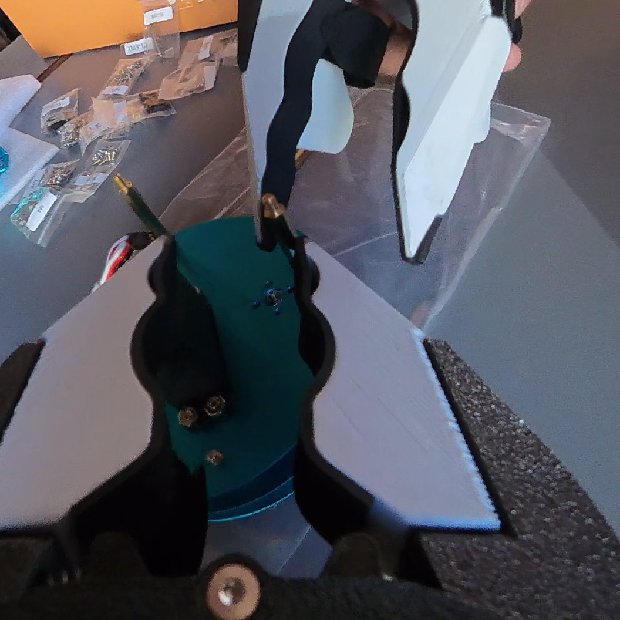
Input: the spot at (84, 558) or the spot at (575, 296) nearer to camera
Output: spot at (84, 558)
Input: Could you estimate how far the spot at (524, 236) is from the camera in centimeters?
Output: 21.7
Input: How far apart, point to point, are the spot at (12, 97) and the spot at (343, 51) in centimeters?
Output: 40.3
